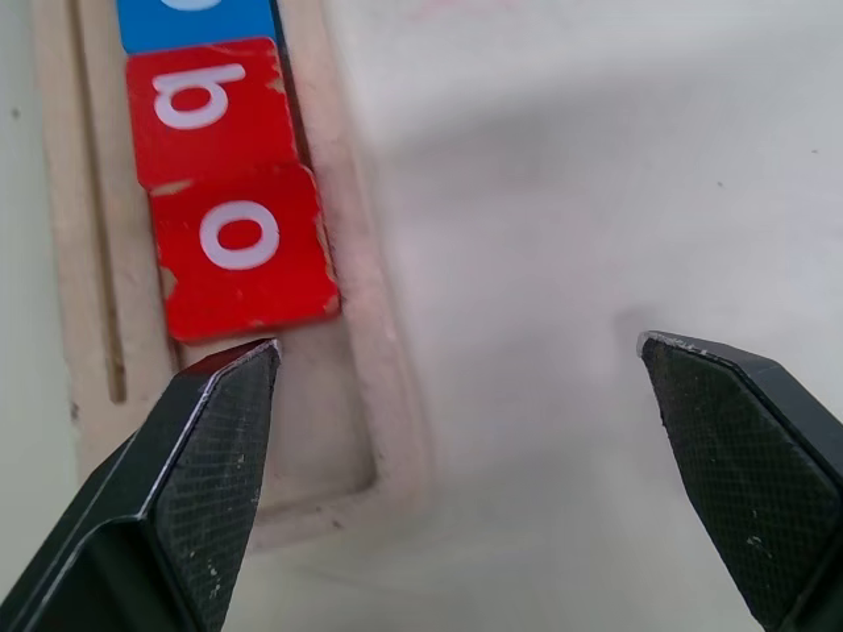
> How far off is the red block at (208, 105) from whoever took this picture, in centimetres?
10.4 centimetres
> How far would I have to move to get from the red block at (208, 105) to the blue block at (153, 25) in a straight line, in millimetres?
23 millimetres
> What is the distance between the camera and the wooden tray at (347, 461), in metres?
0.095 metres
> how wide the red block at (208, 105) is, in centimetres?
3.1 centimetres
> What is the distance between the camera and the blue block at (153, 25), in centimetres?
10.7 centimetres
